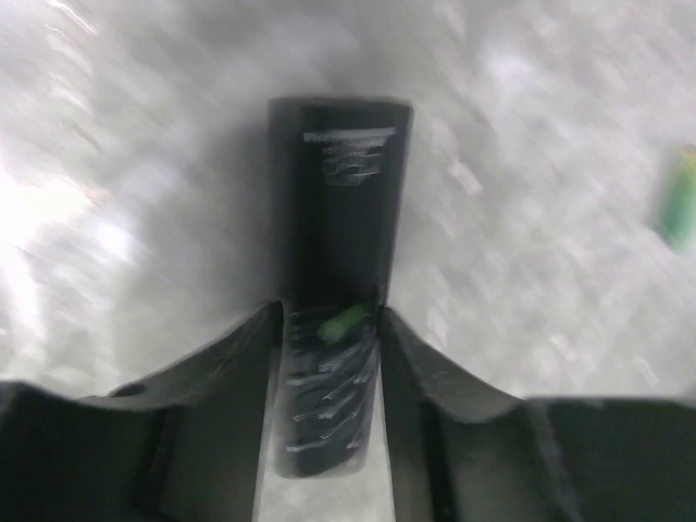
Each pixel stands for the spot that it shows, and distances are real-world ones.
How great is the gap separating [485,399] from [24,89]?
4.93 inches

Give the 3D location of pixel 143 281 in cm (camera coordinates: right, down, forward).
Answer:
(-6.7, 0.6, 13.9)

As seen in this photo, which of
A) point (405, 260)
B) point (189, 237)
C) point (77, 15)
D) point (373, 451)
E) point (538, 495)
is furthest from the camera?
point (373, 451)

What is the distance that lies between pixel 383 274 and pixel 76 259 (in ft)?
0.316

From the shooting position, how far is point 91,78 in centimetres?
10.7

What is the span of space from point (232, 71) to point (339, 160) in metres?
0.039

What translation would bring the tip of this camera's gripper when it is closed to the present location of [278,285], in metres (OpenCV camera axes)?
(-0.019, -0.010, 0.006)

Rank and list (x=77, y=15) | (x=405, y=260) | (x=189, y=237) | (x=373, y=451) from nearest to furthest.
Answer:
(x=77, y=15)
(x=189, y=237)
(x=405, y=260)
(x=373, y=451)

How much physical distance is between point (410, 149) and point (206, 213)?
0.241ft

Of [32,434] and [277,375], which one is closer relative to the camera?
[32,434]

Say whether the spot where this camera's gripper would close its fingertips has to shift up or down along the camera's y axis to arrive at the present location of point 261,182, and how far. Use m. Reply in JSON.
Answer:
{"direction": "up", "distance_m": 0.044}

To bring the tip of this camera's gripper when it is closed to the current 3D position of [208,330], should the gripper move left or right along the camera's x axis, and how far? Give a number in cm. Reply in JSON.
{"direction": "left", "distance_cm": 4.5}

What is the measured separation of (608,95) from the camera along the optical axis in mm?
172

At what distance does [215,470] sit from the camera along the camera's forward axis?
7.4 cm

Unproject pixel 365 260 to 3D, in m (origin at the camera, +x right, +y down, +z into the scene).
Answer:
(0.006, -0.001, 0.135)

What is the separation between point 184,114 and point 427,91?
0.257ft

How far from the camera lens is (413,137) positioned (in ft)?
0.489

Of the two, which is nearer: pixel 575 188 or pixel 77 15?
pixel 77 15

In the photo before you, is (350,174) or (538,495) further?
(350,174)

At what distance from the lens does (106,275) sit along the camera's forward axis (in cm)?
13.3

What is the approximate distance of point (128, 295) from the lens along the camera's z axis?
0.458 ft

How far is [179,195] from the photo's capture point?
129 mm

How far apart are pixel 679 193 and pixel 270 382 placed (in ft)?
0.770

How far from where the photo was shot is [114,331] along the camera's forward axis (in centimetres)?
14.4

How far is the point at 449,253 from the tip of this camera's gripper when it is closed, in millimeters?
65

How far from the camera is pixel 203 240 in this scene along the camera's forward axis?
0.140 metres

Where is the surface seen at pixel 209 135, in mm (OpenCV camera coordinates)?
(-40, -37, 124)
